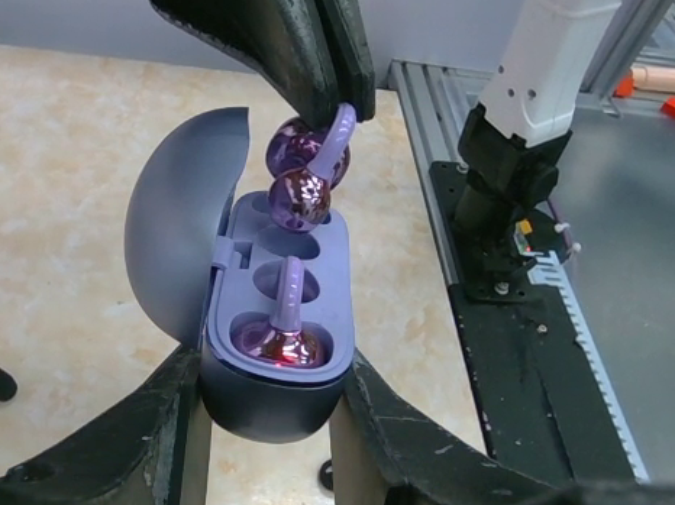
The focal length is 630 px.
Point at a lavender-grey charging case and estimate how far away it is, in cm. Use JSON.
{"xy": [209, 248], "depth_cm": 11.6}
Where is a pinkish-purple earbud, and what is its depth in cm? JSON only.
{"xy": [297, 197], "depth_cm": 12.3}
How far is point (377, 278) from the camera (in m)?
0.602
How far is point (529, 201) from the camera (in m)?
0.571
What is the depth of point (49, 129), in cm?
67.2
